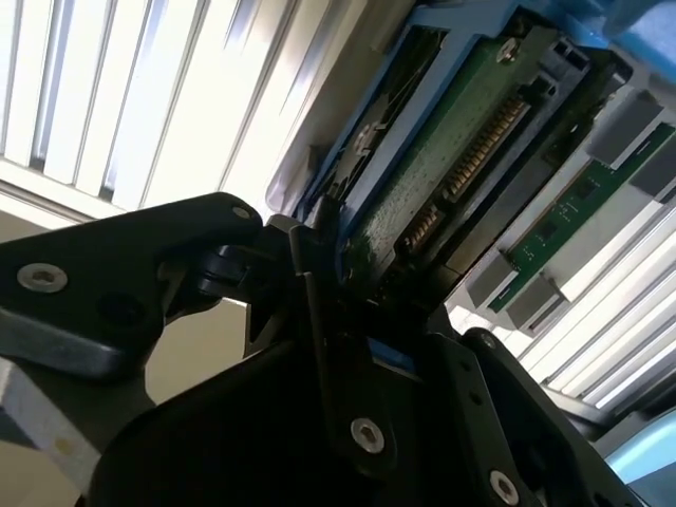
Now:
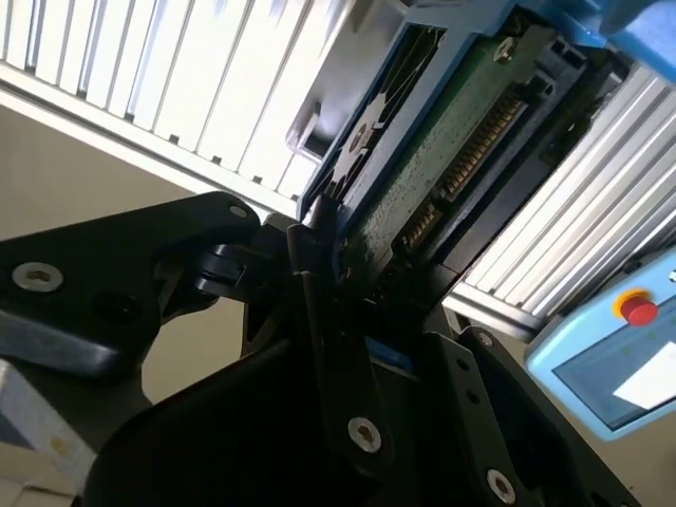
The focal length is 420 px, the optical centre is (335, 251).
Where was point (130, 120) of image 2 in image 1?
[39, 169]
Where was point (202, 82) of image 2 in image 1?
[138, 117]
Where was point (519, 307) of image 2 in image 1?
[577, 401]
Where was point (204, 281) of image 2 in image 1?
on the gripper
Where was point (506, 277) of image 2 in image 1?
[564, 366]
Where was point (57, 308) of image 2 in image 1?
on the gripper
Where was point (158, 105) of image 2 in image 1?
[77, 148]
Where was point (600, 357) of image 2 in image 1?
out of view
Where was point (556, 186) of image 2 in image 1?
[646, 257]
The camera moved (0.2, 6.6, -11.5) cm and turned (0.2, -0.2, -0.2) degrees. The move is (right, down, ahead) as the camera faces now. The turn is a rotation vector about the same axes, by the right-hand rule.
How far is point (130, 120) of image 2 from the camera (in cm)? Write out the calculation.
Match in image 1: (39, 169)
Lens distortion: small
Without the rotation = (39, 169) rotated by (-0.2, 0.2, 0.2) degrees = (42, 170)
Parallax in x = 42 − 130 = -88 px
Pixels from centre = 42 − 335 = -293 px
Depth = (focal length × move right − pixels from centre × move ahead) / parallax = (420 × 0.2 − (-293) × (-11.5)) / (-88) = (84 − 3369.5) / (-88) = -3285.5 / (-88) = 37.3 cm
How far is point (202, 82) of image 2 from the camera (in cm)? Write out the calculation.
Match in image 1: (138, 117)
Lens distortion: small
Without the rotation = (138, 117) rotated by (-0.2, 0.2, 0.2) degrees = (140, 118)
Parallax in x = 140 − 202 = -62 px
Pixels from centre = 140 − 335 = -195 px
Depth = (focal length × move right − pixels from centre × move ahead) / parallax = (420 × 0.2 − (-195) × (-11.5)) / (-62) = (84 − 2242.5) / (-62) = -2158.5 / (-62) = 34.8 cm
